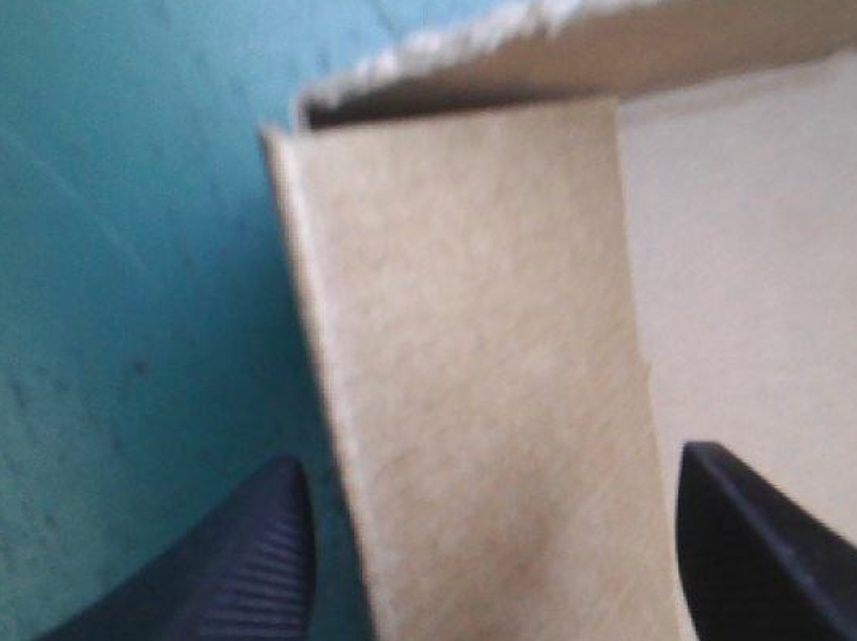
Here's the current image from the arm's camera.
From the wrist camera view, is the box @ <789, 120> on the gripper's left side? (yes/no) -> no
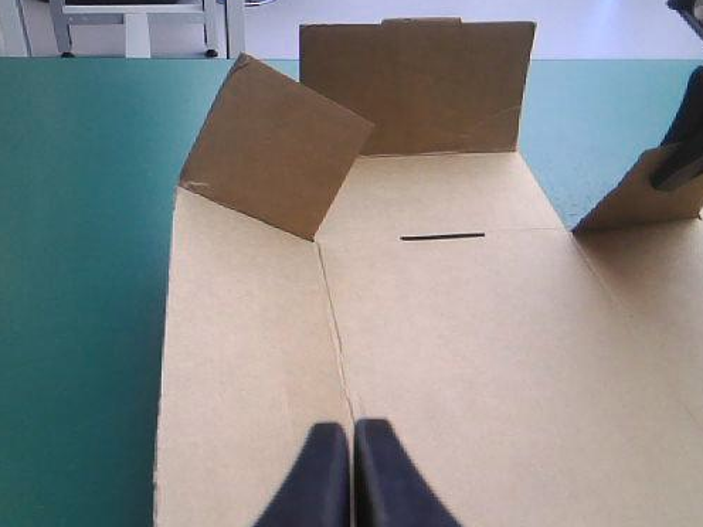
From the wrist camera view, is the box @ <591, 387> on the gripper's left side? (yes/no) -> no
